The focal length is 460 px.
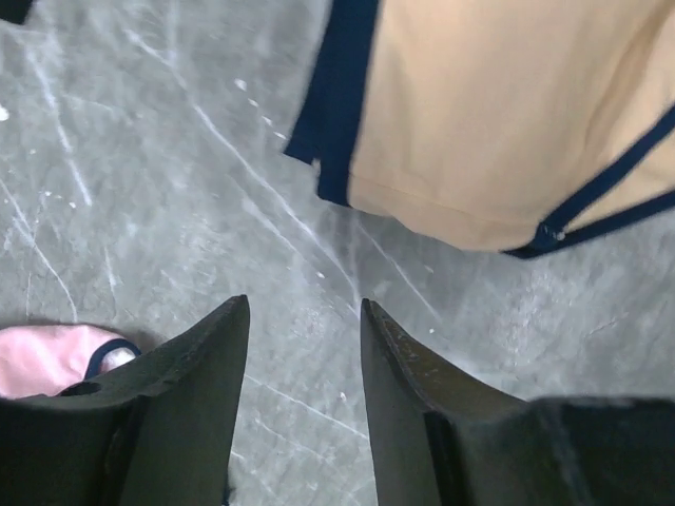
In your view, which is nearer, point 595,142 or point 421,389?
point 421,389

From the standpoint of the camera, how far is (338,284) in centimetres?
21.7

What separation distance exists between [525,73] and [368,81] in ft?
0.200

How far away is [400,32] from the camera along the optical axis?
0.184 meters

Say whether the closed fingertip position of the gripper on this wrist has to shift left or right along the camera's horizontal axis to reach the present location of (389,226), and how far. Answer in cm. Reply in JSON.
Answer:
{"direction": "right", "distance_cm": 3.4}

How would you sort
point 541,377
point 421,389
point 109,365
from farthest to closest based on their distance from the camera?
point 109,365, point 541,377, point 421,389

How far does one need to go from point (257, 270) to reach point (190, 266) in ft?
0.118

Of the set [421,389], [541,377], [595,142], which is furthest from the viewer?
[541,377]

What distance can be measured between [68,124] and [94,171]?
0.027 meters

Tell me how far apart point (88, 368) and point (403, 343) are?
207 millimetres

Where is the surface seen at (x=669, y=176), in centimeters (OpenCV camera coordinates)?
(13.1, -3.0, 18.3)

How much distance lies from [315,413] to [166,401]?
175 mm

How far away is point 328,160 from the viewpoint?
7.78 inches

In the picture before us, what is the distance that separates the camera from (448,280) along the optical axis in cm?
20.7

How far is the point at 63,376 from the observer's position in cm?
24.3

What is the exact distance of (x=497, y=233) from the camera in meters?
0.198

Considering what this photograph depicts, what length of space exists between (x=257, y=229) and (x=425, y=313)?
89 mm

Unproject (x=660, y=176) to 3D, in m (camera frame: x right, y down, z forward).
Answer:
(0.128, -0.030, 0.184)

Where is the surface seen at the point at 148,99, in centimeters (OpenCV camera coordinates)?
(-9.2, -7.4, 21.6)

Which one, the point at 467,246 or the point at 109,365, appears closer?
the point at 467,246

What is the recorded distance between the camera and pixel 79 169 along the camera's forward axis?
0.230 metres

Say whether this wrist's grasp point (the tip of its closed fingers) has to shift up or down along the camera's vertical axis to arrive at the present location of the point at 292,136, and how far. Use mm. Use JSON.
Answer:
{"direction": "up", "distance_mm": 71}

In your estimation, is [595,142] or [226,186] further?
[226,186]

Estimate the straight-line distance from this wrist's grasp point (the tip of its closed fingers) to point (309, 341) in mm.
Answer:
80

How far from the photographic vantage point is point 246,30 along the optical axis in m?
0.203

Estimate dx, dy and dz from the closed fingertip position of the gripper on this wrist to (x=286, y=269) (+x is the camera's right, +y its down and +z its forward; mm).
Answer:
(-14, -10, 71)

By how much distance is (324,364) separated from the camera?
22.5cm
